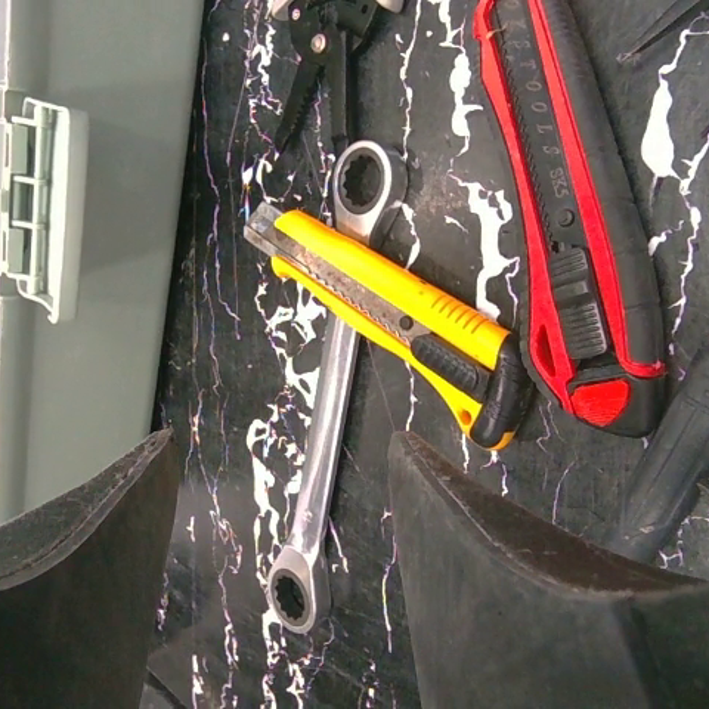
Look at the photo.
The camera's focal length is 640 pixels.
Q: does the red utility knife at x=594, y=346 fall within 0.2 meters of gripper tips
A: yes
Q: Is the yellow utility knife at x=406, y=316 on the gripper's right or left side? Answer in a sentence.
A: In the photo, the yellow utility knife at x=406, y=316 is found to the right of the gripper.
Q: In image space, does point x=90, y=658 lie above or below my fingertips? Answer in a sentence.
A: Point x=90, y=658 appears below the fingertips in the photo.
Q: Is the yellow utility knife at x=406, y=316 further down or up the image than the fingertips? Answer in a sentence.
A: In the image, the yellow utility knife at x=406, y=316 appears further up.
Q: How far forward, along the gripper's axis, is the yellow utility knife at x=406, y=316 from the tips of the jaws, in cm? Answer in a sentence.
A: The gripper's remaining advance to be level with the yellow utility knife at x=406, y=316 is 8.1 centimeters.
